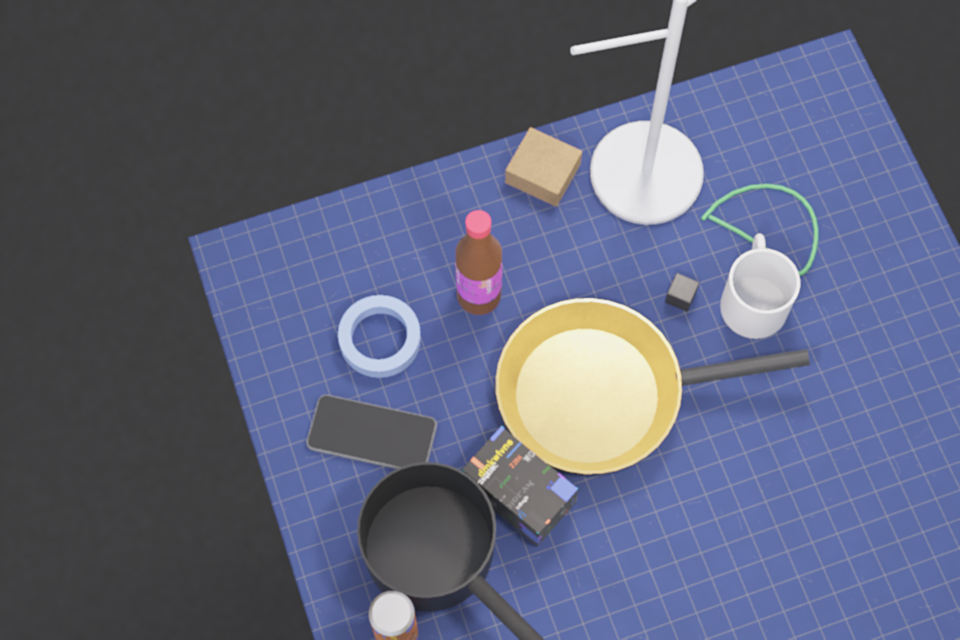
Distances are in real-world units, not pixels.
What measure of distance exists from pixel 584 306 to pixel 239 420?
115.0 cm

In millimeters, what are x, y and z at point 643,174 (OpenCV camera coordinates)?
(227, -202, 2284)

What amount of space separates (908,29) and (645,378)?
1603 mm

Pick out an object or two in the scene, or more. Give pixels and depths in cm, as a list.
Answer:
- cube [682,292]: 219.7 cm

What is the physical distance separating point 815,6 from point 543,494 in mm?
1788

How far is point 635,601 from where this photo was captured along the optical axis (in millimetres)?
2077

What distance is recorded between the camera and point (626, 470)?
2.140 meters

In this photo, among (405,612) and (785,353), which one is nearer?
(405,612)

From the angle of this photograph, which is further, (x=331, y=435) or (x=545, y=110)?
(x=545, y=110)

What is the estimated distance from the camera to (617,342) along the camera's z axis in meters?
2.202

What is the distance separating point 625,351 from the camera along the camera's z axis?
2.197m

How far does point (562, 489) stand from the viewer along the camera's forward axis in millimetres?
2062

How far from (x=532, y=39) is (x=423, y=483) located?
1.570 metres

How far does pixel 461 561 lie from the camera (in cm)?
209.2

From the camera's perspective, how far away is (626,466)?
2.142 m

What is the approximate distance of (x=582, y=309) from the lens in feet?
7.180

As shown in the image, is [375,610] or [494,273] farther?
[494,273]

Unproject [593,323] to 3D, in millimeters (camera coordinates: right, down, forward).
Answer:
(152, 5, 2202)
